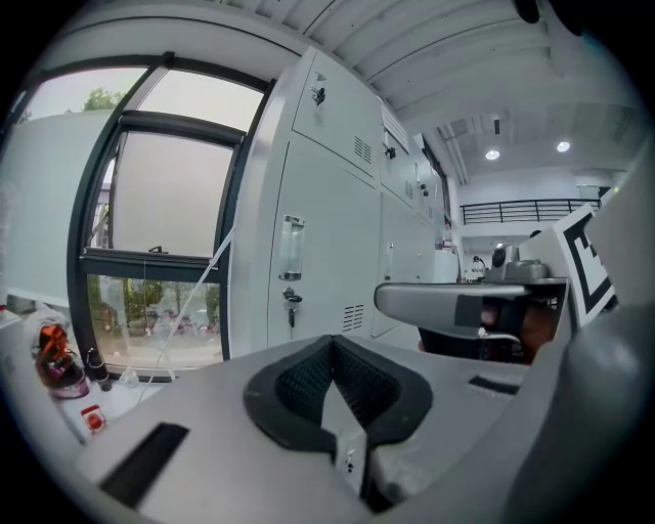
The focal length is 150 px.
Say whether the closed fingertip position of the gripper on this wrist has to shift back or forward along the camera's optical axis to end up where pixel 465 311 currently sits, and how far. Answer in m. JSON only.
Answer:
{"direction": "back", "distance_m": 0.036}

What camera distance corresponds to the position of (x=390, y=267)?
1.490 ft

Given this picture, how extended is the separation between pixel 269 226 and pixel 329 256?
0.419 ft

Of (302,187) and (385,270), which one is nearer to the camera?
(302,187)

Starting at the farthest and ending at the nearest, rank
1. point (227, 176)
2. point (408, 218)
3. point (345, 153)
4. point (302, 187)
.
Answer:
point (227, 176)
point (408, 218)
point (345, 153)
point (302, 187)

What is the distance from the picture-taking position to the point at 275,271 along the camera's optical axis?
0.24 metres

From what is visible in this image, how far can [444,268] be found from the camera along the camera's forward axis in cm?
81.4

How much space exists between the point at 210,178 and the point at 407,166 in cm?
107.4

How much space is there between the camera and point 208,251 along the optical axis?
2.543ft

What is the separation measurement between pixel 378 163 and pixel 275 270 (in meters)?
0.43

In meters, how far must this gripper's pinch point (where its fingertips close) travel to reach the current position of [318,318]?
0.20

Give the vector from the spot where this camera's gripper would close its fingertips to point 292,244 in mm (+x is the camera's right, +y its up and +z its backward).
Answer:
(-70, 81, -147)

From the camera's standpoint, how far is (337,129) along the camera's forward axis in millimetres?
315

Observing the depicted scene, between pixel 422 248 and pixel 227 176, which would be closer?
pixel 422 248

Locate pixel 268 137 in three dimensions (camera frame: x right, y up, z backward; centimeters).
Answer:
(-12.0, 24.7, -25.1)

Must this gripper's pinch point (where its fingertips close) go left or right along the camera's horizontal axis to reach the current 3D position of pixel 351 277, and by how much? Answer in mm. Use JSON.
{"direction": "right", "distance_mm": 44}

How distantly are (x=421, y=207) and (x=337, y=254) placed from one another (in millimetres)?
575

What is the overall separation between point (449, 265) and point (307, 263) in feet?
3.39

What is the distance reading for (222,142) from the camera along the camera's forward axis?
28.28 inches

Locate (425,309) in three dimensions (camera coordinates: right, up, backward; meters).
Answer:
(0.062, -0.032, -0.088)

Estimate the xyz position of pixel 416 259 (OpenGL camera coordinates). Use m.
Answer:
(0.361, 0.004, -0.591)

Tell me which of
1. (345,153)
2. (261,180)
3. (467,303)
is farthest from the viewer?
(345,153)

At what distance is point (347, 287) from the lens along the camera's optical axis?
1.117 ft

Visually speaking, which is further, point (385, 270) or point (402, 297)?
point (385, 270)

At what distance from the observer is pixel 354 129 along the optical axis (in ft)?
1.16

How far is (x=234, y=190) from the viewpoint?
75.4cm

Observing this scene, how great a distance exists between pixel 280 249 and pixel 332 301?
0.15 m
